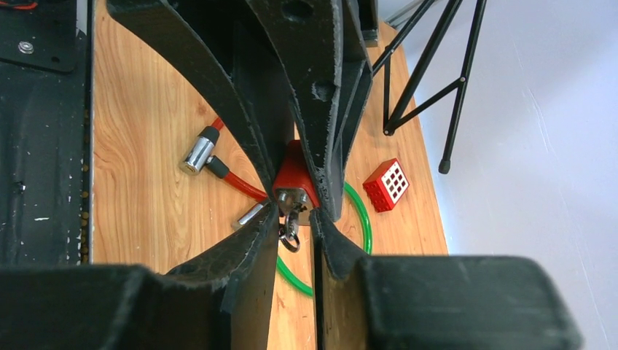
Measured from the camera, the surface at <65, 86> is 296 millimeters away.
The surface at <411, 193> appears at a camera distance of 685 millimeters.
The surface at <588, 166> sits 577 millimeters from the camera.
The depth of the surface at <78, 45> is 312 millimeters.
The range from the camera to the surface at <116, 181> is 307 millimeters.
From the camera's viewpoint, the closer of the surface at <276, 138> and the surface at <477, 239> is the surface at <276, 138>.
